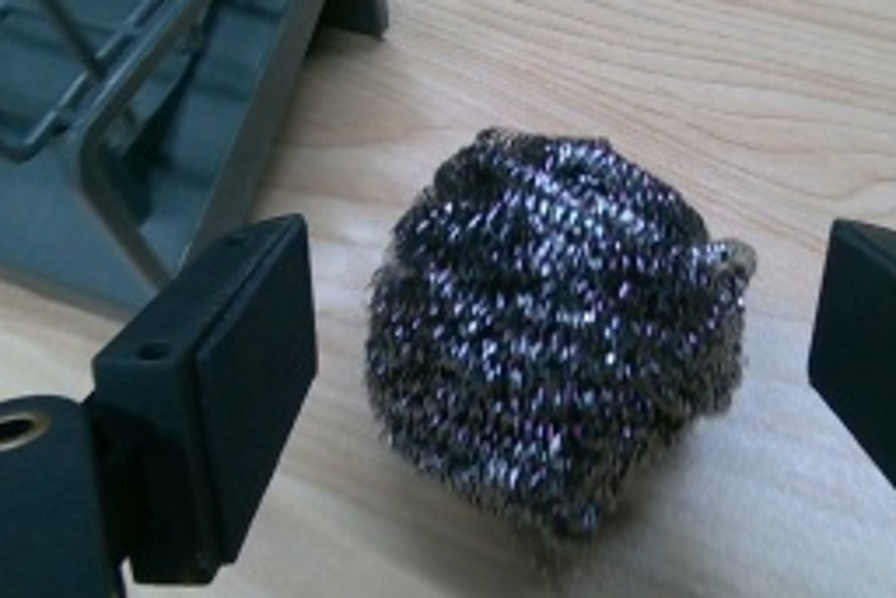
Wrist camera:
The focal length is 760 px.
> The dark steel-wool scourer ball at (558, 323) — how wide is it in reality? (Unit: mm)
55 mm
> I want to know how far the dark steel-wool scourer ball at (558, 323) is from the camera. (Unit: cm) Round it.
11 cm
